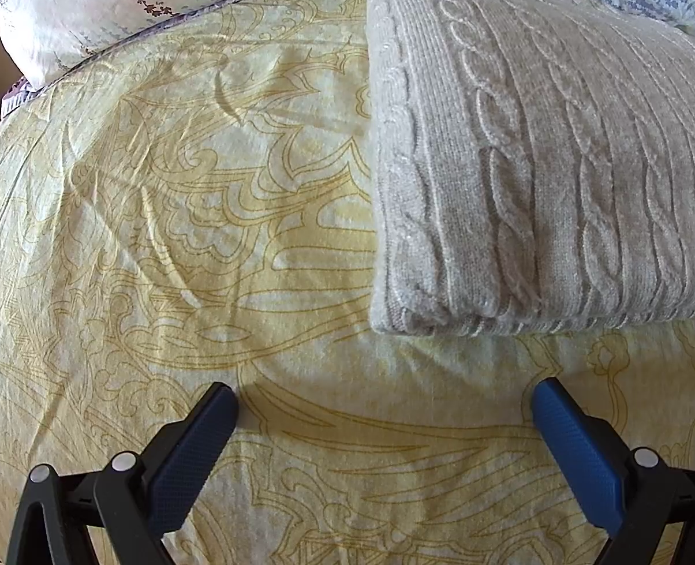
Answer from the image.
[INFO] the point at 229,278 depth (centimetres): 12.4
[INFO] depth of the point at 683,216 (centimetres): 7.2
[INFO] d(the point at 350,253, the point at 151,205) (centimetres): 9.5
